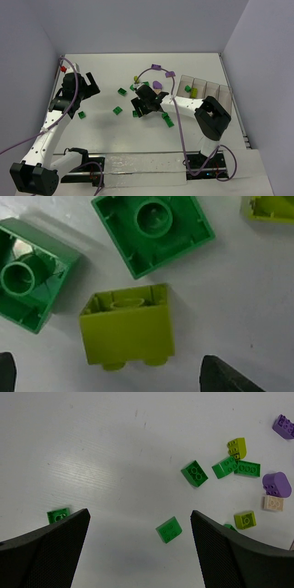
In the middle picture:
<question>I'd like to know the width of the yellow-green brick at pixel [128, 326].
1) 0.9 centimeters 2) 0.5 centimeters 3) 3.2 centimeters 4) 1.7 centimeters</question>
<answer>3)</answer>
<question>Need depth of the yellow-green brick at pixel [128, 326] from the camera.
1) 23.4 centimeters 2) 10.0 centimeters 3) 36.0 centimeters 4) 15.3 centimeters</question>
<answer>4)</answer>
